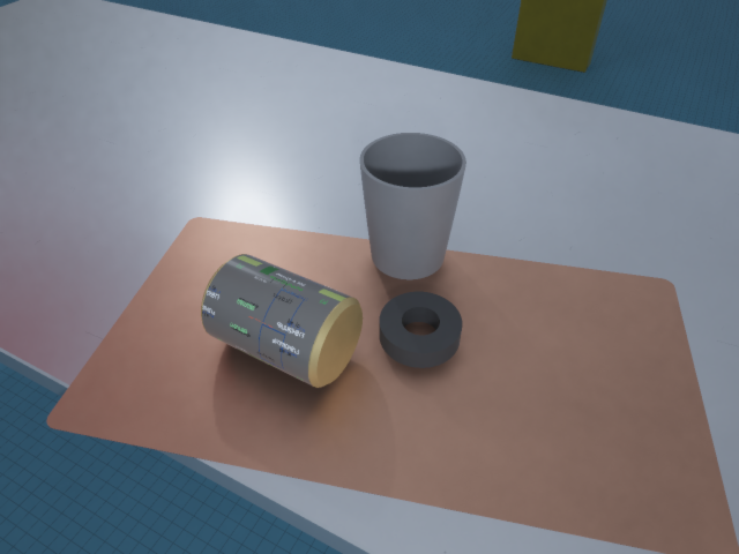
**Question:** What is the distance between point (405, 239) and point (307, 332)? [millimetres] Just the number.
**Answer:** 142

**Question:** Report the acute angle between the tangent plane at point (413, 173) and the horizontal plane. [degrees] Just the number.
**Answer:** 85

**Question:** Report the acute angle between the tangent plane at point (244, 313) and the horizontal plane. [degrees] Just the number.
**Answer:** 48

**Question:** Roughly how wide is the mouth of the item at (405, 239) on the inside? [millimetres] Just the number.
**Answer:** 85

